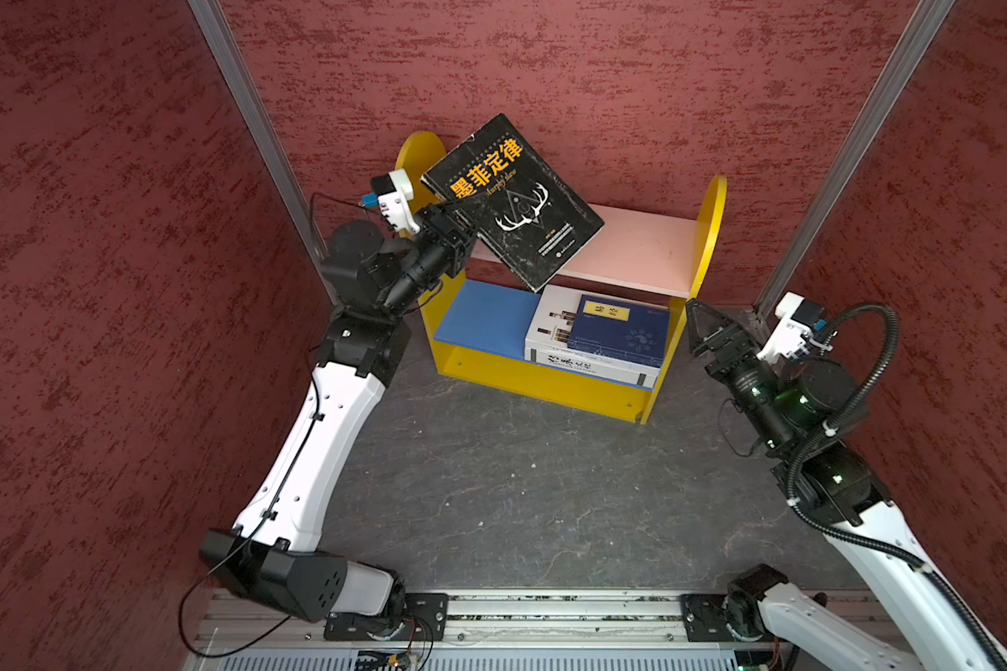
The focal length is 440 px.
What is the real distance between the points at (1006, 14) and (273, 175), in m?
1.300
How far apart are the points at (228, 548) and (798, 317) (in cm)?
64.5
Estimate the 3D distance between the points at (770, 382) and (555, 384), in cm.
46.9
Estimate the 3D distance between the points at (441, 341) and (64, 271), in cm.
58.6
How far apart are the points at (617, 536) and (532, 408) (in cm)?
33.1
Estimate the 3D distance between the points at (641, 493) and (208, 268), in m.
0.913
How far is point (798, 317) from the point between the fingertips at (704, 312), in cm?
12.1
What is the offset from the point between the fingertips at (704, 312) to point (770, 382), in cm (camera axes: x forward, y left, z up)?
-9.3, -4.4, -9.1
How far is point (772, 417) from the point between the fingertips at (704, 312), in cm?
17.5
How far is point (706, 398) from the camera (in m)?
1.062
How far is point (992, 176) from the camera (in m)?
0.662
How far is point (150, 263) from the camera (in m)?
0.642
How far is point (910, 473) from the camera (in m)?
0.785
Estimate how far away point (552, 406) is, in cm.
103.9
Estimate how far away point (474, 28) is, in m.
0.760
